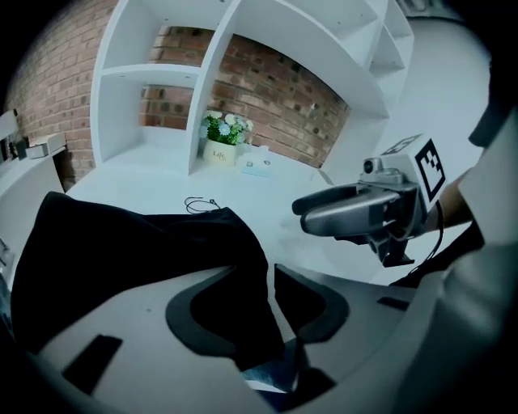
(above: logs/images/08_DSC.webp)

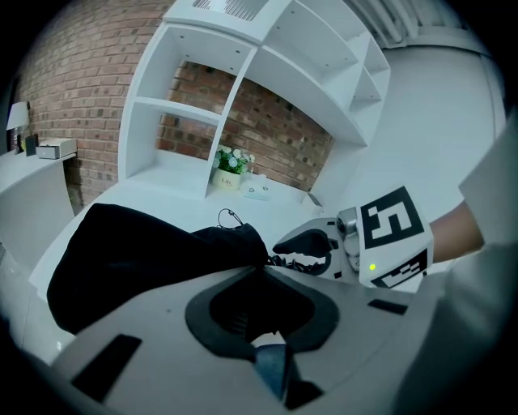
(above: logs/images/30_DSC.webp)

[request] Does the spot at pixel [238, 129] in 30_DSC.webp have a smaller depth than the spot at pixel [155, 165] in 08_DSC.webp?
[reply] nope
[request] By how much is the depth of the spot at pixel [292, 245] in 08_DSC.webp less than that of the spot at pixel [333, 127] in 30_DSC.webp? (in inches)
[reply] 12.2 inches
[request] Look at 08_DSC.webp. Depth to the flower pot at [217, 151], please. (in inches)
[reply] 15.5 inches
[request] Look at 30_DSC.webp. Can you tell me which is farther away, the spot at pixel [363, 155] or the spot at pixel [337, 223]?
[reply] the spot at pixel [363, 155]
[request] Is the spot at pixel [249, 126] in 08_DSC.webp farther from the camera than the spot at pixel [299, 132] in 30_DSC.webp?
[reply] nope
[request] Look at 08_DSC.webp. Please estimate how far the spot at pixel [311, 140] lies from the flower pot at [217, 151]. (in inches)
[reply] 22.2 inches
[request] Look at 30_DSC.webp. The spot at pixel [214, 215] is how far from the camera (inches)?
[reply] 13.3 inches
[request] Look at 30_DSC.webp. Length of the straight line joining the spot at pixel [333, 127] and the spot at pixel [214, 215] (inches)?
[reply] 30.1 inches
